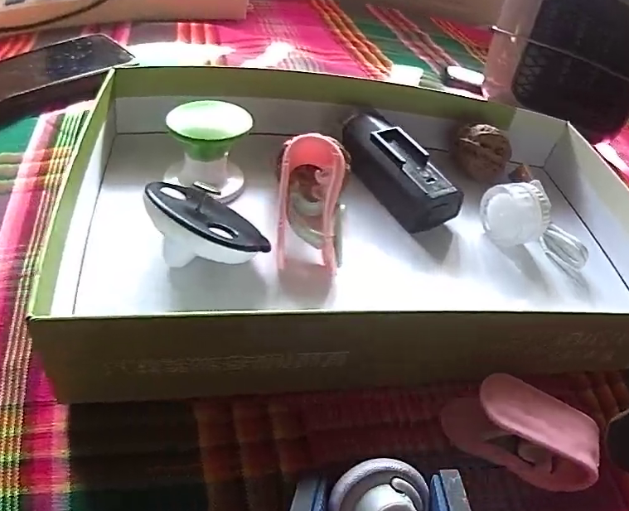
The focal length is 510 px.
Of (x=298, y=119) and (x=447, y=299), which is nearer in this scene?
(x=447, y=299)

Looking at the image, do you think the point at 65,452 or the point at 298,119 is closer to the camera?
the point at 65,452

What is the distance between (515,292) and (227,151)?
12.7 centimetres

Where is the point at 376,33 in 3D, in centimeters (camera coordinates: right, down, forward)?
(5.0, -20.3, 43.0)

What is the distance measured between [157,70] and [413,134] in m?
0.130

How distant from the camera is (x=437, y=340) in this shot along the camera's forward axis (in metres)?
0.134

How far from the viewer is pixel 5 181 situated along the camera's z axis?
0.196 metres

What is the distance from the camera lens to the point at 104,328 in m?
0.109

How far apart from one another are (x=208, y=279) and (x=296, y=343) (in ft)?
0.186

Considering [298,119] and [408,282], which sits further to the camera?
[298,119]

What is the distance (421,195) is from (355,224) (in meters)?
0.029

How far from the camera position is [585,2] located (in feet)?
0.881

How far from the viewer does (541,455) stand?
0.130 metres

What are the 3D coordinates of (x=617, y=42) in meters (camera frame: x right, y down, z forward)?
(0.194, -0.155, 0.280)

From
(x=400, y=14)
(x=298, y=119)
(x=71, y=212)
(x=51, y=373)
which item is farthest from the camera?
(x=400, y=14)

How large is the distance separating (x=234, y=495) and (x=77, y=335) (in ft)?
0.184

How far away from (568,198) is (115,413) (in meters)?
0.249

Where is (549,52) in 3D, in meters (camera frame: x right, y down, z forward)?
(0.147, -0.141, 0.293)

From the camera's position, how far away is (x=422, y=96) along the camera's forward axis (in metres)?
0.243

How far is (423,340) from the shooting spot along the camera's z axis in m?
0.133

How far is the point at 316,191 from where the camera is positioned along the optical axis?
0.178 m

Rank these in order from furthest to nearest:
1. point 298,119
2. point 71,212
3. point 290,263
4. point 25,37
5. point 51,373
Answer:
point 25,37
point 298,119
point 290,263
point 71,212
point 51,373

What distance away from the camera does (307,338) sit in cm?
12.4
